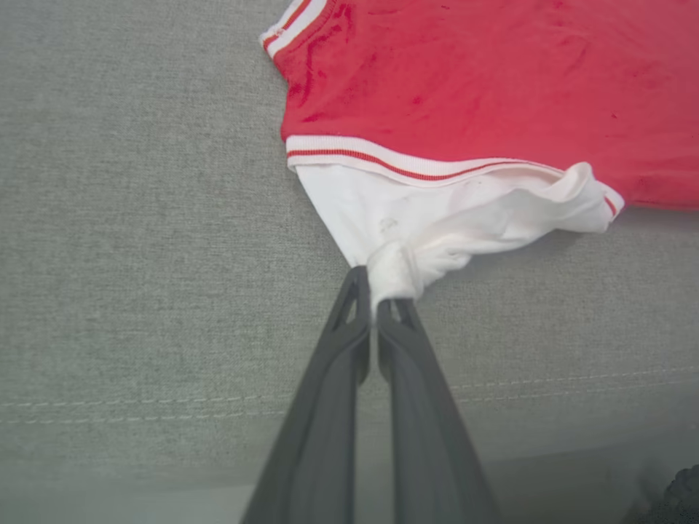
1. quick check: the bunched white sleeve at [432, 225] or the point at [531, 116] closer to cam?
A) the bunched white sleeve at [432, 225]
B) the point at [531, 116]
A
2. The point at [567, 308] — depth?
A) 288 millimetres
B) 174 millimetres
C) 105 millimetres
B
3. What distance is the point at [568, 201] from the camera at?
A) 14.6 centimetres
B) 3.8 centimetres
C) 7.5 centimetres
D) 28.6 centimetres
A
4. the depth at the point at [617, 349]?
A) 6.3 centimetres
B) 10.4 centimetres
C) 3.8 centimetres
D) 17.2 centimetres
D
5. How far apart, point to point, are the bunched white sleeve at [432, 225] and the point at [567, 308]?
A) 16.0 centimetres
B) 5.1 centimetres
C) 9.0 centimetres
C
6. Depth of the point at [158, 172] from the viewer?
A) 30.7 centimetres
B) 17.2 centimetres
B
